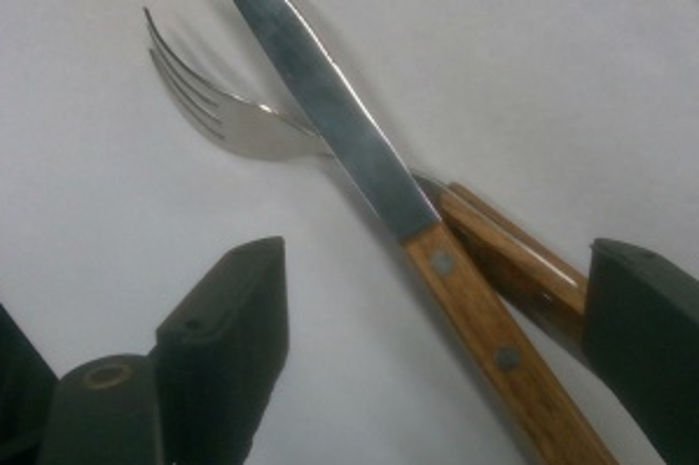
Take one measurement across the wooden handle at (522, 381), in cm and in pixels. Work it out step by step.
Physical size ≈ 1.3 cm
Opposite edges: (502, 396), (545, 365)
Size in the image = √((545 − 502)² + (396 − 365)²) = 53 px
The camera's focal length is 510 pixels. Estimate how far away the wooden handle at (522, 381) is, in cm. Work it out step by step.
Distance from the camera = focal length × physical size / size in the image = 510 × 1.3 / 53 = 12.5 cm
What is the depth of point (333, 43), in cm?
16.0
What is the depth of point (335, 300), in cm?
14.2
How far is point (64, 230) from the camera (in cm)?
15.1
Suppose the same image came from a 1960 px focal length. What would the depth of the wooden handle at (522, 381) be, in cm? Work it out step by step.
Distance from the camera = focal length × physical size / size in the image = 1960 × 1.3 / 53 = 48.1 cm
